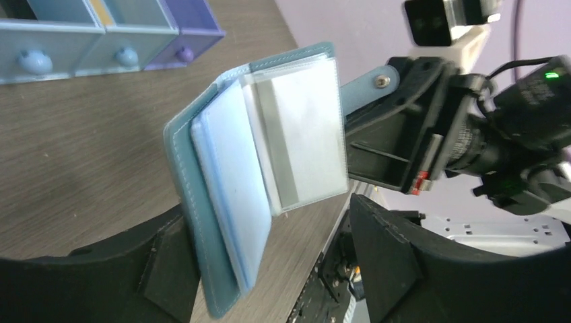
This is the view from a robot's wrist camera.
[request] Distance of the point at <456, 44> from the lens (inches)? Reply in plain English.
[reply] From the lens, the point at <456, 44> is about 8.7 in away.
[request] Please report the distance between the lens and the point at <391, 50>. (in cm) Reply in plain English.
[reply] The z-distance from the camera to the point at <391, 50> is 63.8 cm.
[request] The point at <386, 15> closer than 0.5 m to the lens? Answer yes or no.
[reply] No.
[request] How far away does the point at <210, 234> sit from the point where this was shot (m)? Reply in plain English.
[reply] From the viewpoint of this photo, the point at <210, 234> is 0.111 m away.
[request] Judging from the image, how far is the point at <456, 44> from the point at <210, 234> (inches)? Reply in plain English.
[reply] A string stretched from the point at <456, 44> to the point at <210, 234> would measure 9.0 in.
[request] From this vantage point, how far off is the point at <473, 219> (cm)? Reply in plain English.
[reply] From where the picture was taken, the point at <473, 219> is about 72.0 cm away.
